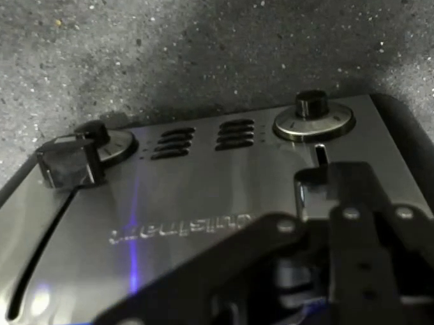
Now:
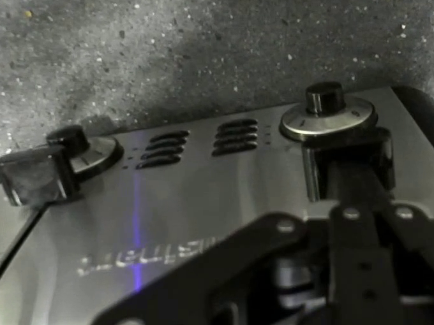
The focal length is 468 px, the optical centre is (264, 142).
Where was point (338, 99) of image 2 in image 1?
[322, 106]
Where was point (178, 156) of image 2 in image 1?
[186, 150]
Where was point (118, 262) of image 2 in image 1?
[142, 234]
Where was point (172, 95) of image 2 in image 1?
[180, 96]
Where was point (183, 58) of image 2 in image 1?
[191, 65]
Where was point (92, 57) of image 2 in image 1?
[112, 61]
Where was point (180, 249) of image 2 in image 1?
[191, 225]
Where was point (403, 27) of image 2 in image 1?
[381, 44]
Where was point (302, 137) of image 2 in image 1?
[291, 137]
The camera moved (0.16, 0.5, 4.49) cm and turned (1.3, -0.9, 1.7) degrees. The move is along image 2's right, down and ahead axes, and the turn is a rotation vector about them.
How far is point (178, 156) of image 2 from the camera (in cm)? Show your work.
Same point in image 1: (186, 150)
Lens distortion: small
Corrected for the turn = (186, 150) rotated by (-1.3, 0.9, -1.7) degrees = (194, 163)
Shift in x = 194 - 178 = 16 px
Pixels from centre = 194 - 264 = -70 px
Depth = (focal length * move right - pixels from centre * move ahead) / shift = (468 * 0.16 - (-70) * 4.49) / 16 = (74.88 - (-314.3)) / 16 = 389.18 / 16 = 24.3 cm
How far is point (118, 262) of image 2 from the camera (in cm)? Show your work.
Same point in image 1: (142, 234)
Lens distortion: small
Corrected for the turn = (142, 234) rotated by (-1.3, 0.9, -1.7) degrees = (152, 248)
Shift in x = 152 - 118 = 34 px
Pixels from centre = 152 - 264 = -112 px
Depth = (focal length * move right - pixels from centre * move ahead) / shift = (468 * 0.16 - (-112) * 4.49) / 34 = (74.88 - (-502.88)) / 34 = 577.76 / 34 = 17.0 cm
